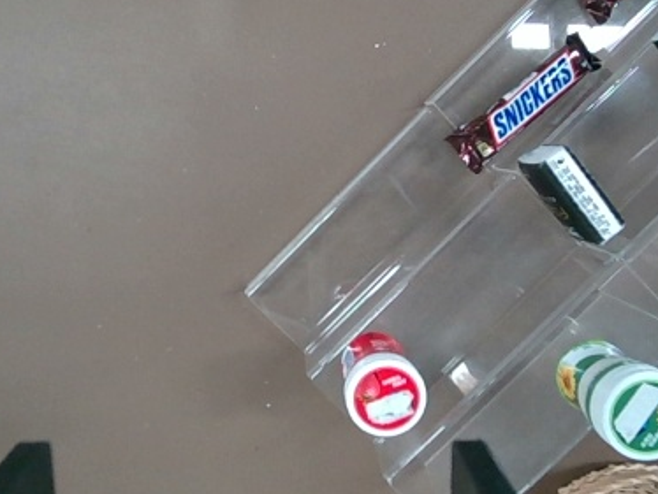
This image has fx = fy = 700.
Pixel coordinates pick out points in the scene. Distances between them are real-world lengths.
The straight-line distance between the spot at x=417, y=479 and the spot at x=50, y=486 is 0.42 m.
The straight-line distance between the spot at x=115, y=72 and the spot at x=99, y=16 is 0.05 m.
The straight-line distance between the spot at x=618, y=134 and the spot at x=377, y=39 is 0.23 m.
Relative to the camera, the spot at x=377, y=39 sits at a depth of 0.61 m.
